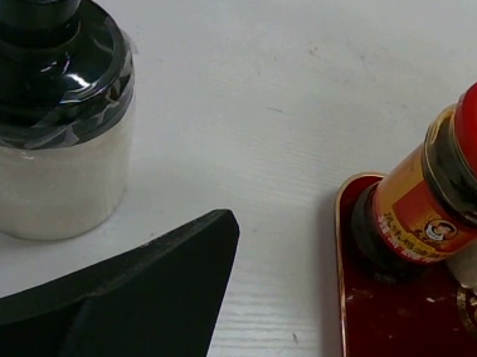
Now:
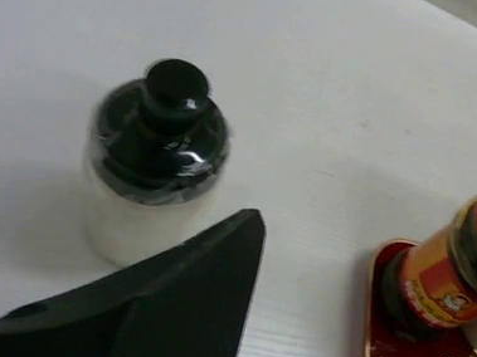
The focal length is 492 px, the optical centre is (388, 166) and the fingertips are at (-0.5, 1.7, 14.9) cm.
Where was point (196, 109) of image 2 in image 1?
[67, 4]
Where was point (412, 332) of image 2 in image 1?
[390, 273]
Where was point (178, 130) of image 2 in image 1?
[49, 41]
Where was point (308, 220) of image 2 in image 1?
[258, 163]
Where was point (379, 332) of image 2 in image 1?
[354, 279]
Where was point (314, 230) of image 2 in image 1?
[265, 174]
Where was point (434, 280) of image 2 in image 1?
[411, 210]
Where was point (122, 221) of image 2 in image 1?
[5, 178]
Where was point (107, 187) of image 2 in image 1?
out of view
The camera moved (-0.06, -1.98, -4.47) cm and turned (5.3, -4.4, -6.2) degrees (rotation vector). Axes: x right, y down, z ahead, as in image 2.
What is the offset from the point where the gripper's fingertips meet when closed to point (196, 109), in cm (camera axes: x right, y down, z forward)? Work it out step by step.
In image 1: (67, 4)
Lens distortion: small
With the camera's turn undone = (67, 4) rotated by (-5.3, 4.4, 6.2) degrees = (141, 30)
Parallax in y = 30 − 109 = -79 px
Pixels from centre = 30 − 166 = -136 px
Depth = (focal length × move down − pixels from centre × move ahead) ÷ parallax = (492 × (-1.98) − (-136) × (-4.47)) ÷ (-79) = (-974.16 − 607.92) ÷ (-79) = -1582.08 ÷ (-79) = 20.0 cm
Right of the camera = (x − centre x) × depth ÷ focal length = (196 − 388) × 20.0 ÷ 492 = -7.8 cm
Down from the camera = (y − centre y) × depth ÷ focal length = (109 − 166) × 20.0 ÷ 492 = -2.3 cm
From the fingertips = (right, down, depth) − fingertips = (-7.8, -2.3, 20.0) − (-0.5, 1.7, 14.9) = (-7.3, -4.0, 5.1) cm
Between the fingers? no
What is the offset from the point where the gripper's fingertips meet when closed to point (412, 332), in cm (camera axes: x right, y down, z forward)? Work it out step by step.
In image 1: (390, 273)
Lens distortion: small
With the camera's turn undone = (390, 273) rotated by (-5.3, 4.4, 6.2) degrees = (414, 324)
Parallax in y = 324 − 332 = -8 px, too small to triangulate
Depth by eye ≈ 32.5 cm
Right of the camera = (x − centre x) × depth ÷ focal length = (412 − 388) × 32.5 ÷ 492 = 1.6 cm
Down from the camera = (y − centre y) × depth ÷ focal length = (332 − 166) × 32.5 ÷ 492 = 11.0 cm
From the fingertips = (right, down, depth) − fingertips = (1.6, 11.0, 32.5) − (-0.5, 1.7, 14.9) = (2.1, 9.3, 17.6) cm
Between the fingers? no
